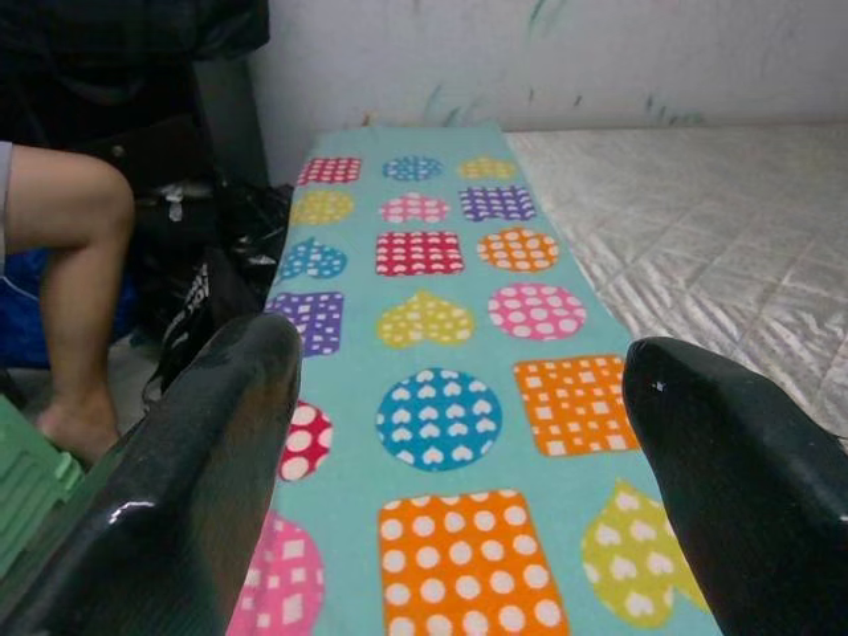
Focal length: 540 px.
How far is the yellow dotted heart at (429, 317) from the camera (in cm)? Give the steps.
Real span ≈ 12.2 cm
Edge pixels: (379, 321), (471, 315)
Apparent span = √((471 − 379)² + (321 − 315)²) = 92 px
Distance = focal length × real span ÷ apparent span = 540 × 12.2 ÷ 92 = 71.6 cm
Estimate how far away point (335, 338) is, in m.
0.684
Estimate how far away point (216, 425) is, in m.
0.065
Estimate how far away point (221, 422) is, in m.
0.066
